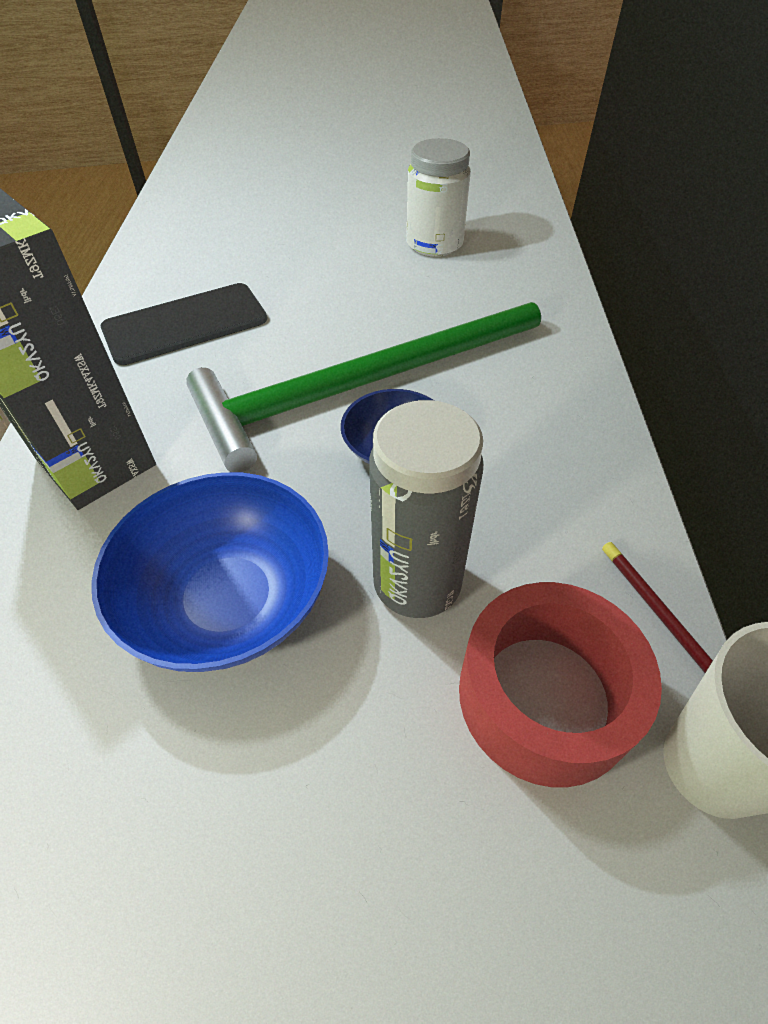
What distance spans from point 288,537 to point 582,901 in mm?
275

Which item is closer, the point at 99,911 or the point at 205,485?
the point at 99,911

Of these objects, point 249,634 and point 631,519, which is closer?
point 249,634

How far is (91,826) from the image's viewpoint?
0.33 m

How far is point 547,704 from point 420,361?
1.058ft

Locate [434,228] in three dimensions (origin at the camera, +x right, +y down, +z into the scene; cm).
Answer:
(5.5, -31.1, 66.0)

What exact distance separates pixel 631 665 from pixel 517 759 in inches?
3.22

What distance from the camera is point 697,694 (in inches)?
11.84

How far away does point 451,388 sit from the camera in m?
0.55

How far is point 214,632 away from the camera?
15.58 inches

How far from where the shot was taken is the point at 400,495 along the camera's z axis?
1.009 ft

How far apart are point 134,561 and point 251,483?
94 millimetres

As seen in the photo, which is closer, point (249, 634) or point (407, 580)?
point (407, 580)

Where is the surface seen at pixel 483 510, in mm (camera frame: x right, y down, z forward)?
(76, -1, 463)

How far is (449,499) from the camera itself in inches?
12.06

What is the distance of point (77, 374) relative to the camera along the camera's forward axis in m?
0.40

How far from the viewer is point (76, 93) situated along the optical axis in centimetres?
243.8
